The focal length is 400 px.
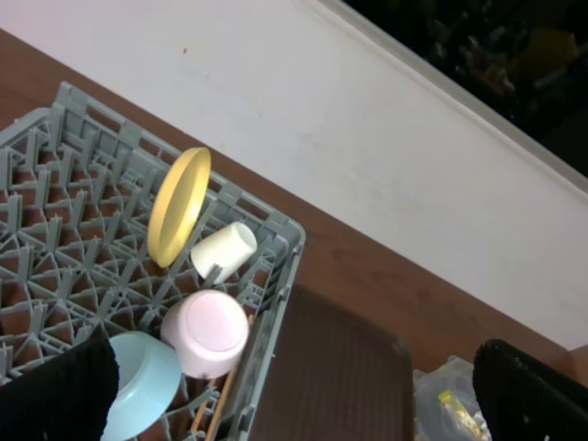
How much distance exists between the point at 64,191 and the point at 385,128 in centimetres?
56.8

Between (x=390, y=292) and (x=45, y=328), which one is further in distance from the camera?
(x=390, y=292)

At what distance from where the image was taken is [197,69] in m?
0.747

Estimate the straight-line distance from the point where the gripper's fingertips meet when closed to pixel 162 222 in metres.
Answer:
0.440

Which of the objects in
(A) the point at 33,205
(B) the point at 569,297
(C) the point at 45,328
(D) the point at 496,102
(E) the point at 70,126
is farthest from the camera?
(B) the point at 569,297

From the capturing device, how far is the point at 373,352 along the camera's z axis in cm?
75.5

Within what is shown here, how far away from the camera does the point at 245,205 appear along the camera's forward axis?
71.4 centimetres

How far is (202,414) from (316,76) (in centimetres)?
57.5

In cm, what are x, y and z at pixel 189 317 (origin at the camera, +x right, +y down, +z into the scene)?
(-13.4, 12.5, 50.8)

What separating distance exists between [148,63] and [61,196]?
0.312 meters

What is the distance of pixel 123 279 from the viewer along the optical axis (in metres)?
0.575

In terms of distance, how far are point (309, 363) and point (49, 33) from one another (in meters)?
0.777

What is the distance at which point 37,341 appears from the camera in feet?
1.562

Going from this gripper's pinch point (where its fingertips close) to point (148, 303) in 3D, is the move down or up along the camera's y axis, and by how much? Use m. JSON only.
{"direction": "down", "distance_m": 0.087}

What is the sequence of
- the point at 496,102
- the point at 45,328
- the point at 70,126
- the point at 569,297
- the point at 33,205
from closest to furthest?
the point at 45,328, the point at 33,205, the point at 70,126, the point at 496,102, the point at 569,297

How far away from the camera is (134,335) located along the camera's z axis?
45.8 centimetres

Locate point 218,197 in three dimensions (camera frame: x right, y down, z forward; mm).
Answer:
(-131, -39, 694)

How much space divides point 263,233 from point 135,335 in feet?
1.014

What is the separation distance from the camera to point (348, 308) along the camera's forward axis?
79.3 cm

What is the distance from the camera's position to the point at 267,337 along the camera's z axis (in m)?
0.562

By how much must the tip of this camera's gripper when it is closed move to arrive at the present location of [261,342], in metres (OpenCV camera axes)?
(-0.045, 0.141, 0.473)

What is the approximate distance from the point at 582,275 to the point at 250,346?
31.99 inches

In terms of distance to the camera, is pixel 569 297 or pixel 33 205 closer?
pixel 33 205

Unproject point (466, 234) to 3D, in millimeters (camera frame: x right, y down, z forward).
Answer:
(390, 32, 902)

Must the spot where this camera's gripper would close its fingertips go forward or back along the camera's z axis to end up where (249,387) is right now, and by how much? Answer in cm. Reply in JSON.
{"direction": "forward", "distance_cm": 42.4}

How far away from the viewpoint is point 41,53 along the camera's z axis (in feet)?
2.536

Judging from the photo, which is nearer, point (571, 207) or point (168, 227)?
point (168, 227)
